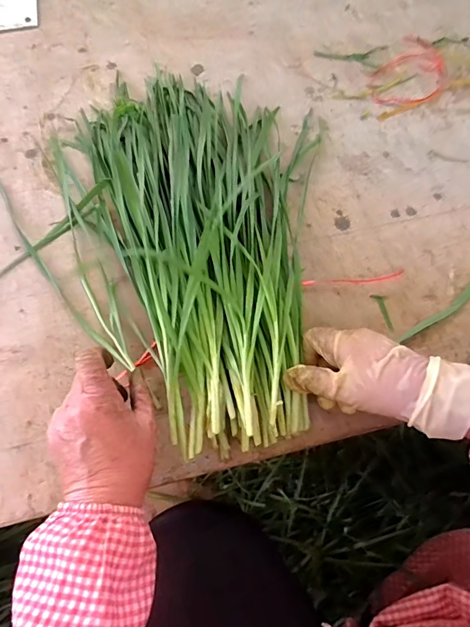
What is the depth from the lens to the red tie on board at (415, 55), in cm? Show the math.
Edge pixels: (371, 75), (447, 75)
Physical span parallel to the image plane ≈ 10.7 cm
Apparent span = 447 - 371 = 76 px
Focal length ≈ 400 px
Depth = focal length × physical span / apparent span = 400 × 10.7 / 76 = 56.3 cm
